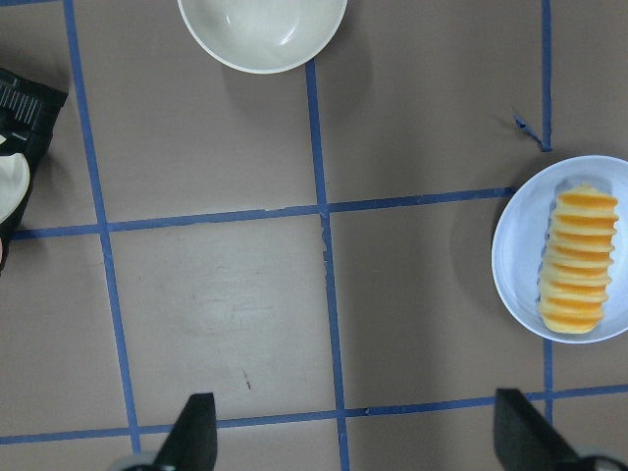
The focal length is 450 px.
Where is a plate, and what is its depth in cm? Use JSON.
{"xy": [522, 226], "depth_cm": 48.8}
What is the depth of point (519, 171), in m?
0.483
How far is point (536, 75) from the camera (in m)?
0.468
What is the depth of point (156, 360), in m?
0.514
